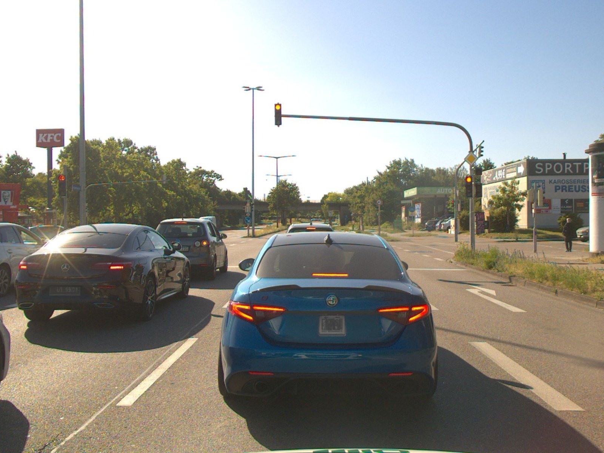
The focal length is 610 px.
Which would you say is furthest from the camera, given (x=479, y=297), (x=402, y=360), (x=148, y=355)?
(x=479, y=297)

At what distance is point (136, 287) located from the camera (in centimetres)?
886

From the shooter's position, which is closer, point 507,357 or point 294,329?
point 294,329

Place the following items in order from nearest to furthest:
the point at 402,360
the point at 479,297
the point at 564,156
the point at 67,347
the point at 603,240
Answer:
the point at 402,360
the point at 67,347
the point at 479,297
the point at 603,240
the point at 564,156

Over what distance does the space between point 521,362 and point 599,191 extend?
58.5 feet

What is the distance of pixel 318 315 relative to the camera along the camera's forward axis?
15.1ft

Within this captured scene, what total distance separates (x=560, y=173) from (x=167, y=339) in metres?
53.3

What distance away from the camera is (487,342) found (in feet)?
25.8

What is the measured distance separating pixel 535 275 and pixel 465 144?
991 centimetres

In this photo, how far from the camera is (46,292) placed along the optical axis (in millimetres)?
8182

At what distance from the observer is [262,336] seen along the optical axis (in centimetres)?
459

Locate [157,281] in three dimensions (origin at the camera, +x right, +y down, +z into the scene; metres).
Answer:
(-2.34, 0.84, 9.99)

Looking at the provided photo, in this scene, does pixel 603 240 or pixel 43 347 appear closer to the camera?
pixel 43 347

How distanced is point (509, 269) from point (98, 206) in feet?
200

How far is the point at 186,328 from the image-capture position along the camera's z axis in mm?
8820

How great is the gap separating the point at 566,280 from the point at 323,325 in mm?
10891

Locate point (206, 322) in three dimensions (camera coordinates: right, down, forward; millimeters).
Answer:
(-1450, 1383, 9337)

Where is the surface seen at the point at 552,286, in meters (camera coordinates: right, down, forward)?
(5.88, 1.35, 14.09)

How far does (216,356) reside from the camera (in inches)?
276

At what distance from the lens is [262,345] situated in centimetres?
452

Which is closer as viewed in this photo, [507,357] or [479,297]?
[507,357]

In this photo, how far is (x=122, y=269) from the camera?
8.79 meters

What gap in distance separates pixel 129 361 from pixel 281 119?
18422mm
